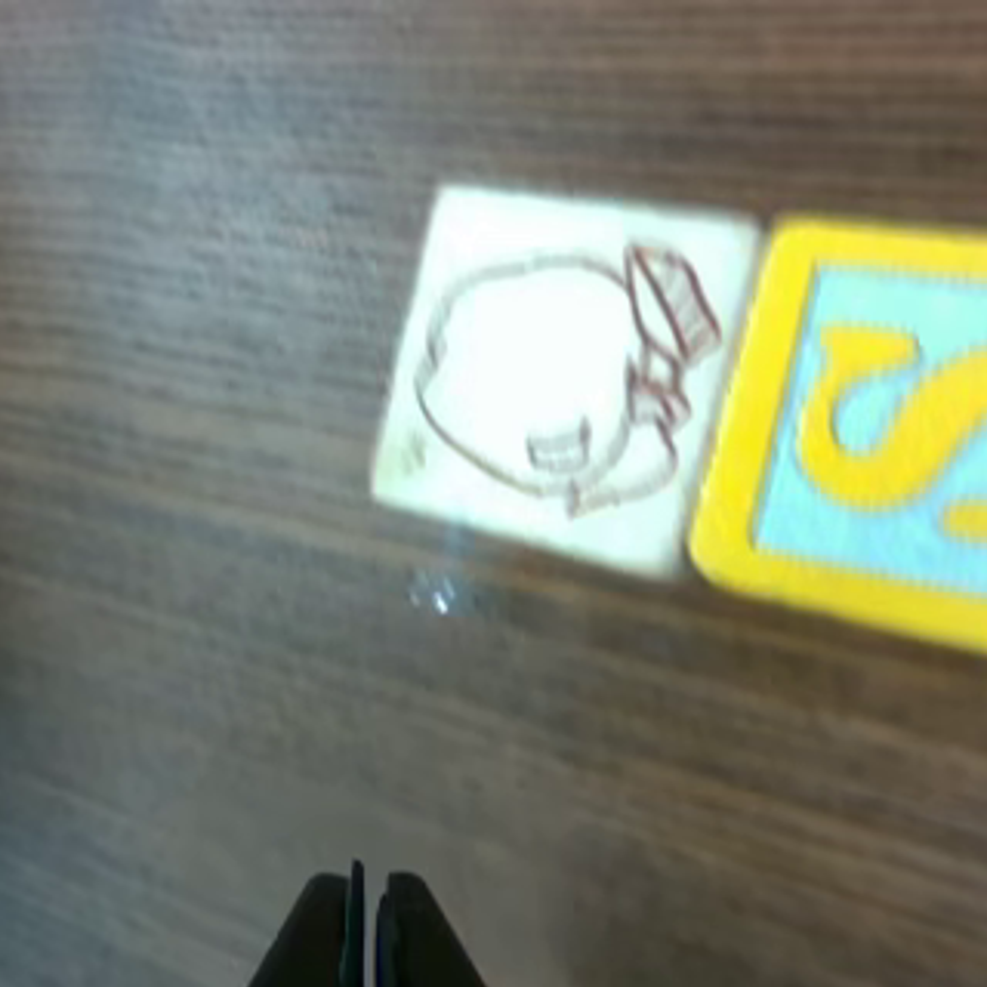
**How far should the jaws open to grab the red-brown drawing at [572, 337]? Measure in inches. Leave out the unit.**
1.0

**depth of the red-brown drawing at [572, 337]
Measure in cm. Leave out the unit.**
8.8

